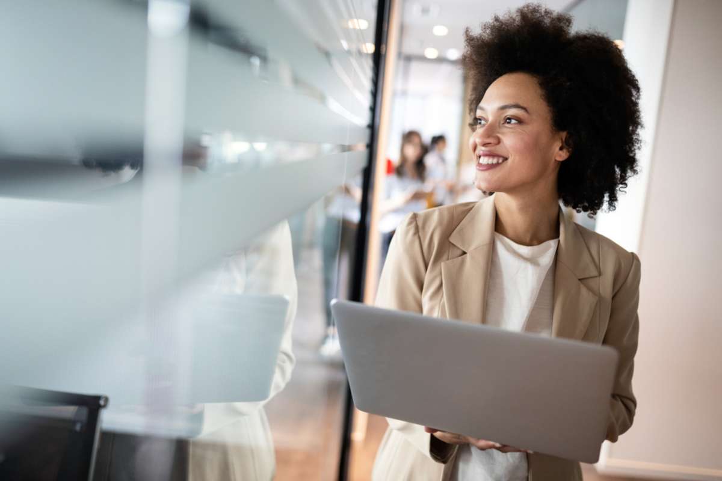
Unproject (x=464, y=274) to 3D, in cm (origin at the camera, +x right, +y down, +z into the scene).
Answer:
(22, 7, 127)

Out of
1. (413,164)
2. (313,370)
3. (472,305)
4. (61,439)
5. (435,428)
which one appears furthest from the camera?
(413,164)

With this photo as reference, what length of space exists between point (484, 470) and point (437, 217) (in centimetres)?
57

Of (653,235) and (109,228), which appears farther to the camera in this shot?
(653,235)

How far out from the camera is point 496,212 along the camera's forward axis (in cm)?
140

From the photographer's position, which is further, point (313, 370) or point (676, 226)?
point (676, 226)

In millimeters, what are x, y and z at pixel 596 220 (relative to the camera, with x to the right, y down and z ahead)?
(1548, -128, 3836)

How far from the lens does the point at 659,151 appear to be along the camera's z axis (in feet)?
10.2

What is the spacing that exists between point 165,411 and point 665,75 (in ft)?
10.9

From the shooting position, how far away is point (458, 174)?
9492mm

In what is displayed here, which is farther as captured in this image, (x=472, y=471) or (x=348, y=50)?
(x=348, y=50)

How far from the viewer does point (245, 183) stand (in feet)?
1.73

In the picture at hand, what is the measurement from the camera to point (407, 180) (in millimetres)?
5246

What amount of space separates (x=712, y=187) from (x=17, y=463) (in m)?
3.52

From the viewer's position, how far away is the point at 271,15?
0.62 metres

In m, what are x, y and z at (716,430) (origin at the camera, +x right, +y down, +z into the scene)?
(1.94, 1.04, 3.19)

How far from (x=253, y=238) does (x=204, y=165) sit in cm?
15

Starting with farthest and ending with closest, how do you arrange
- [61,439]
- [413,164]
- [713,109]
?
[413,164]
[713,109]
[61,439]

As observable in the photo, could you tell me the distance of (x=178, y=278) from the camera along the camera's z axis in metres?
0.37

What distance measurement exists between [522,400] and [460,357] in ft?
0.39

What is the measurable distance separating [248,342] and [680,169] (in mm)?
3153

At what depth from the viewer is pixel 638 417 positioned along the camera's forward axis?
10.7 ft

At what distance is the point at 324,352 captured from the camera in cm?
186
